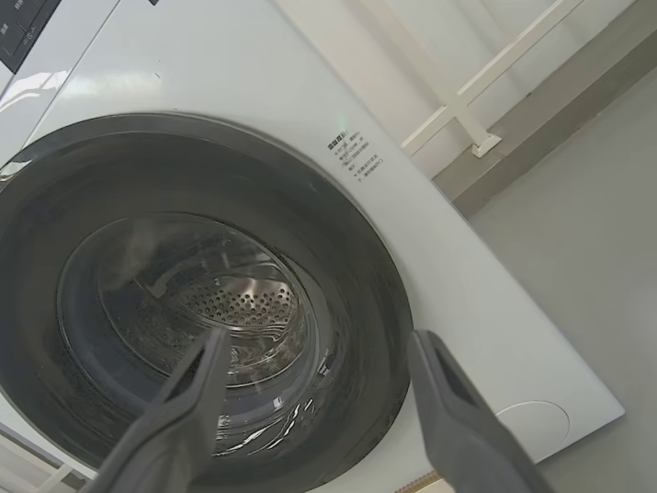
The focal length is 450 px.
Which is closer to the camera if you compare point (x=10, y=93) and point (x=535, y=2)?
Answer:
point (x=10, y=93)
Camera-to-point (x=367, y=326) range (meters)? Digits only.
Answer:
0.443
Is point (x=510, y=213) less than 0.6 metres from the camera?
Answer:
nope
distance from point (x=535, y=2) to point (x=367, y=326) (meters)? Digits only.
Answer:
1.083
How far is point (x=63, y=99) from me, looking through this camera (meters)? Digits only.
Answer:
0.391
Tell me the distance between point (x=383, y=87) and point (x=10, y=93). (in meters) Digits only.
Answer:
0.988
